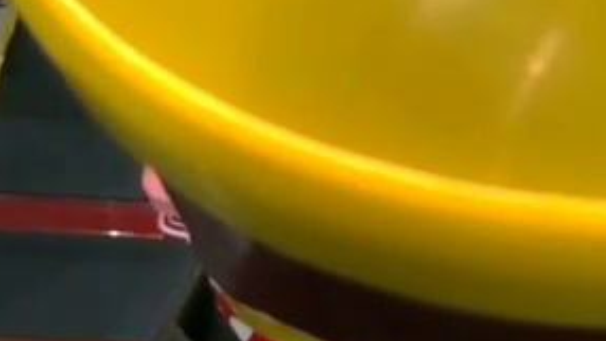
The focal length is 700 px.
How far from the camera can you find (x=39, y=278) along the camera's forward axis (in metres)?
1.096

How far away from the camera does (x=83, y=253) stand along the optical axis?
3.632 feet

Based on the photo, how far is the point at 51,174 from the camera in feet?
2.462

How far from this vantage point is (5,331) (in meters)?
1.063

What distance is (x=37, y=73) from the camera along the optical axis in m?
0.802

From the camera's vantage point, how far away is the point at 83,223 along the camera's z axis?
0.748 metres
